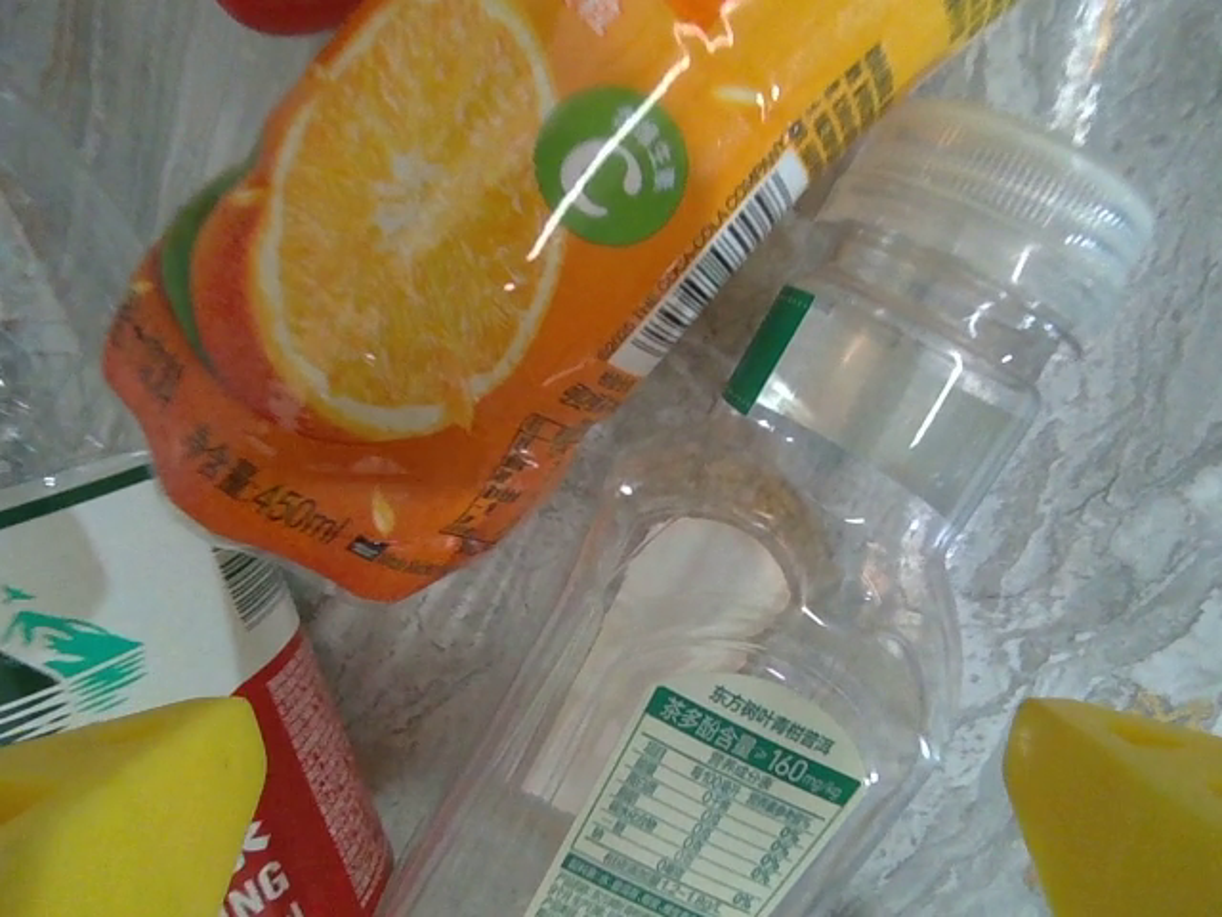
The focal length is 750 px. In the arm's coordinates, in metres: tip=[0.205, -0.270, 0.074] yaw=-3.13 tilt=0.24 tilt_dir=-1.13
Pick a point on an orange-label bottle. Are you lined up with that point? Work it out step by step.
Orange-label bottle: at (478, 249)
Going straight down, the gripper lands at: (632, 732)
Gap right in the image ≈ -0.016 m
Gap up in the image ≈ 0.058 m
Image right, in the arm's axes = (cos(yaw), sin(yaw)) = (cos(-3.13), sin(-3.13)) = (-1.000, -0.012)
Image up, in the arm's axes = (-sin(yaw), cos(yaw)) = (0.012, -1.000)
Move = gap right · image right + gap up · image up = -0.016 · (-1.000, -0.012) + 0.058 · (0.012, -1.000) = (0.017, -0.058) m
Goal = tip + move = (0.205, -0.270) + (0.017, -0.058) = (0.222, -0.328) m
Distance to move = √(0.017² + (-0.058)²) = 0.060 m
Lined up (within 0.02 m)? 0.060 ≥ 0.02, so no
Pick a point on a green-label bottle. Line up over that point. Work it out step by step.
Green-label bottle: at (766, 671)
Going straight down, the gripper lands at: (632, 732)
Gap right in the image ≈ 0.017 m
Gap up in the image ≈ 0.008 m
Image right, in the arm's axes = (cos(yaw), sin(yaw)) = (cos(-3.13), sin(-3.13)) = (-1.000, -0.012)
Image up, in the arm's axes = (-sin(yaw), cos(yaw)) = (0.012, -1.000)
Move = gap right · image right + gap up · image up = 0.017 · (-1.000, -0.012) + 0.008 · (0.012, -1.000) = (-0.017, -0.008) m
Goal = tip + move = (0.205, -0.270) + (-0.017, -0.008) = (0.188, -0.278) m
Distance to move = √((-0.017)² + (-0.008)²) = 0.019 m
Lined up to begin with (within 0.02 m)? 0.019 < 0.02, so yes
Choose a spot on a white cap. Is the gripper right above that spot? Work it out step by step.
White cap: at (993, 213)
Going straight down, the gripper lands at: (632, 732)
Gap right in the image ≈ 0.043 m
Gap up in the image ≈ 0.064 m
Image right, in the arm's axes = (cos(yaw), sin(yaw)) = (cos(-3.13), sin(-3.13)) = (-1.000, -0.012)
Image up, in the arm's axes = (-sin(yaw), cos(yaw)) = (0.012, -1.000)
Move = gap right · image right + gap up · image up = 0.043 · (-1.000, -0.012) + 0.064 · (0.012, -1.000) = (-0.042, -0.065) m
Goal = tip + move = (0.205, -0.270) + (-0.042, -0.065) = (0.163, -0.335) m
Distance to move = √((-0.042)² + (-0.065)²) = 0.077 m
Lined up (within 0.02 m)? 0.077 ≥ 0.02, so no
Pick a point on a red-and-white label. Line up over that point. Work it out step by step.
Red-and-white label: at (312, 784)
Going straight down, the gripper lands at: (632, 732)
Gap right in the image ≈ -0.056 m
Gap up in the image ≈ -0.027 m
Image right, in the arm's axes = (cos(yaw), sin(yaw)) = (cos(-3.13), sin(-3.13)) = (-1.000, -0.012)
Image up, in the arm's axes = (-sin(yaw), cos(yaw)) = (0.012, -1.000)
Move = gap right · image right + gap up · image up = -0.056 · (-1.000, -0.012) + (-0.027) · (0.012, -1.000) = (0.056, 0.028) m
Goal = tip + move = (0.205, -0.270) + (0.056, 0.028) = (0.261, -0.242) m
Distance to move = √(0.056² + 0.028²) = 0.063 m
Lined up to begin with (within 0.02 m)? 0.063 ≥ 0.02, so no
